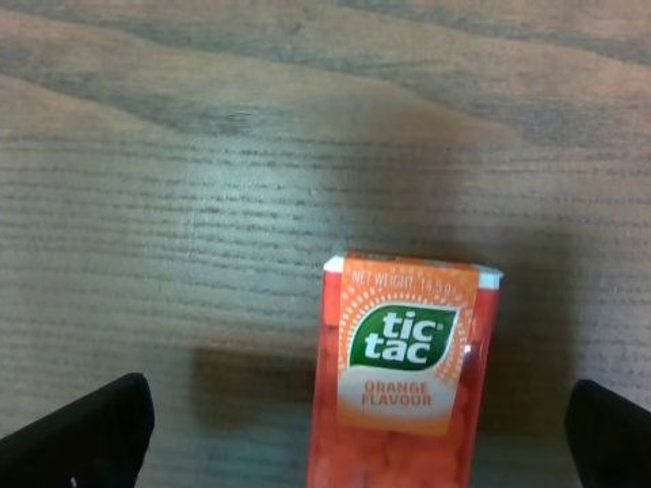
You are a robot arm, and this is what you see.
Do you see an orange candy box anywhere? yes
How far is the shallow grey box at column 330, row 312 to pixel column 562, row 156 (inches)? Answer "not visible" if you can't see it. not visible
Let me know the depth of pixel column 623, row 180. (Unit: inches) 3.9
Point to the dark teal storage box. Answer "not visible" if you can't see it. not visible
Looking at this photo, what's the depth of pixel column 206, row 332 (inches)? 4.4
